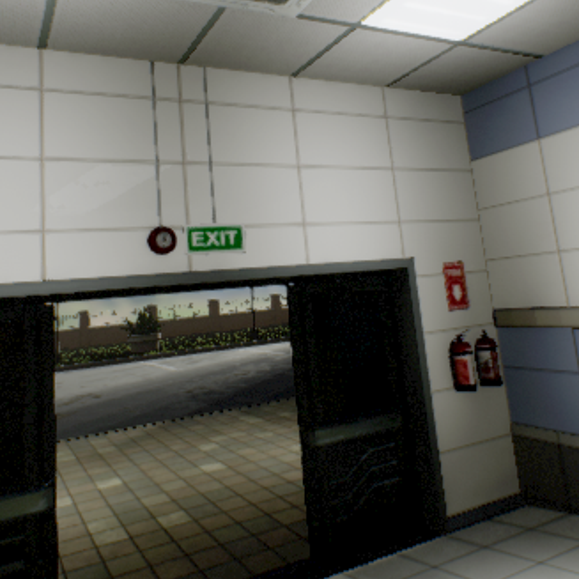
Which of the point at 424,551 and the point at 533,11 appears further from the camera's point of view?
the point at 424,551

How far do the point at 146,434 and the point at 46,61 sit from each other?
7.20m

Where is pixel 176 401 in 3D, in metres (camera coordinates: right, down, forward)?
(-2.47, 2.29, 12.90)

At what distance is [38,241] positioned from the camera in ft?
12.2

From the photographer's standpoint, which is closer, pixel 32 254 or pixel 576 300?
pixel 32 254

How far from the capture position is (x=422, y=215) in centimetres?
527

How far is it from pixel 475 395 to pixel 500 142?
2358 millimetres

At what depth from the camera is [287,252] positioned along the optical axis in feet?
15.1

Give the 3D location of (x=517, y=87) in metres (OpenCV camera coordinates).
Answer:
(2.11, -1.88, 5.01)

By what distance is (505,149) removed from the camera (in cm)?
522

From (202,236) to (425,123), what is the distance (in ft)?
8.50

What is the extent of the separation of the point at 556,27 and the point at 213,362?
17.4 meters

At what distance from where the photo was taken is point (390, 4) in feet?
11.6

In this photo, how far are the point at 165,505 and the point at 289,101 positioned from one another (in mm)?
4349

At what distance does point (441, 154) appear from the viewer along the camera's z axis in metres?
5.44

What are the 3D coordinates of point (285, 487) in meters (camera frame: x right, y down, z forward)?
(-0.04, 2.05, 6.57)

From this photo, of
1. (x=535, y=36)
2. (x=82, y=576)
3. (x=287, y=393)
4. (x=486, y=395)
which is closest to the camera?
(x=535, y=36)

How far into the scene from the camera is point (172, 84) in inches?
165

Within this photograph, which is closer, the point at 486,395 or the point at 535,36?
the point at 535,36

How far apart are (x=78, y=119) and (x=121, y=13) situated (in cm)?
86

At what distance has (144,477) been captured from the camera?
742cm

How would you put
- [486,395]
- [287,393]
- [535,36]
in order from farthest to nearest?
1. [287,393]
2. [486,395]
3. [535,36]

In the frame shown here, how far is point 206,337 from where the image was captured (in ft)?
103
